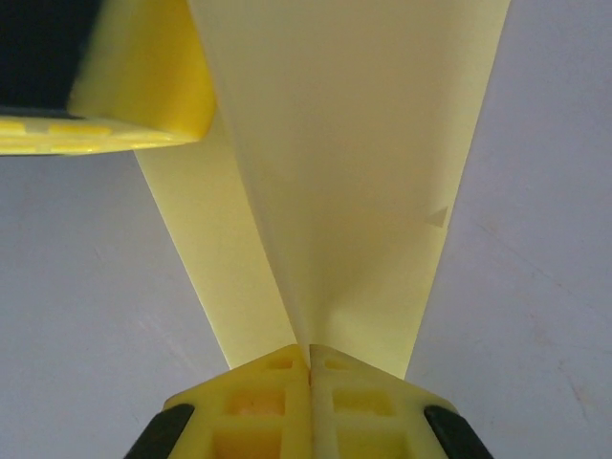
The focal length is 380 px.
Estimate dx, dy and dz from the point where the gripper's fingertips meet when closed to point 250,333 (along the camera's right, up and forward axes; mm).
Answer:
(-17, 4, 12)

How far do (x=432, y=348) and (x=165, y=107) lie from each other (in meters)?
0.09

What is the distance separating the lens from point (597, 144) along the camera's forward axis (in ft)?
0.31

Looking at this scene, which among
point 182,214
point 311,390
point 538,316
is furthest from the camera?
point 182,214

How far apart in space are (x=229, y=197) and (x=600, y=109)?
10.2 centimetres

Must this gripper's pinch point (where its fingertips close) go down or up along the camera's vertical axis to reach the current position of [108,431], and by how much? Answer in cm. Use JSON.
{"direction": "down", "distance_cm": 2.6}

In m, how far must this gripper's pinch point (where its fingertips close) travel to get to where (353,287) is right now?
0.02

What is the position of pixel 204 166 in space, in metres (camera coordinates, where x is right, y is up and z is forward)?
(-0.030, 0.019, 0.114)

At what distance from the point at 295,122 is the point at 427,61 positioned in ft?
0.13

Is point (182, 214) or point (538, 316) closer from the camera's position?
point (538, 316)

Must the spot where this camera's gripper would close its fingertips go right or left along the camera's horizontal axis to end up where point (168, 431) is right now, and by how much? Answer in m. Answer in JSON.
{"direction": "left", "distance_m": 0.022}

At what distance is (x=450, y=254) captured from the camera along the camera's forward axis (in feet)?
0.32

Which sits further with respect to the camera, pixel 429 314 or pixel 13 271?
pixel 13 271

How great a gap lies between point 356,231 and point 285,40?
2.45 inches

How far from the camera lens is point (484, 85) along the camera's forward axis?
0.334 ft

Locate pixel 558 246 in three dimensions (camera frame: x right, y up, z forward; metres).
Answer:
(0.065, -0.004, 0.094)

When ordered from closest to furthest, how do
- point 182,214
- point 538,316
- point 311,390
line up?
1. point 311,390
2. point 538,316
3. point 182,214

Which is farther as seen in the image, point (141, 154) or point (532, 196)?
point (141, 154)

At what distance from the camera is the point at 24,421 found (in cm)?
11.6

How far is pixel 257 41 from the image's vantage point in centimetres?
11.6

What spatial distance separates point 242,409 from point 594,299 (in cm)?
8.7

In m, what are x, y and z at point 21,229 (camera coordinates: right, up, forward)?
(-0.094, 0.000, 0.124)

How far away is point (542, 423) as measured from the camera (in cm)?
9.1

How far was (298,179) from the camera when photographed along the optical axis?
0.358 ft

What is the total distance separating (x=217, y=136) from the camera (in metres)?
0.12

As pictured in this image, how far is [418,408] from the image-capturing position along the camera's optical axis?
2.48 inches
